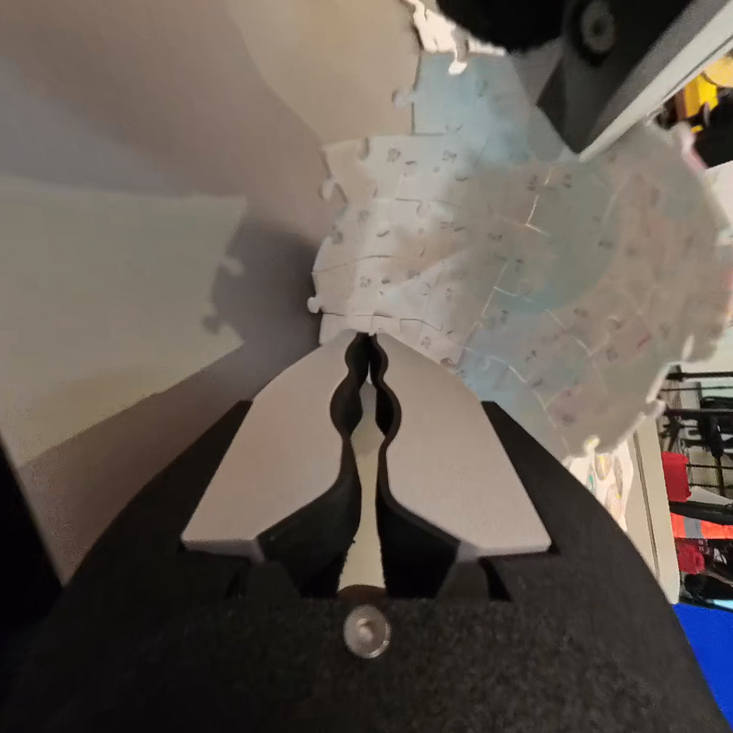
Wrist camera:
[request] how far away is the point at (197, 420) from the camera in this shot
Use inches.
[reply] approximately 4.4 in
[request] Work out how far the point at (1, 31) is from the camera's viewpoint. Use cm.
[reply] approximately 8.9 cm
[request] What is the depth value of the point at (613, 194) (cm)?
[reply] approximately 10.4 cm
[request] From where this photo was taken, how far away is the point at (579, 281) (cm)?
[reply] approximately 11.3 cm
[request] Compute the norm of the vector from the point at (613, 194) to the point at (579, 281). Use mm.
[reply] approximately 24 mm
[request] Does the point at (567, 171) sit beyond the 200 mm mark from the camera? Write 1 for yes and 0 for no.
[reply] 0
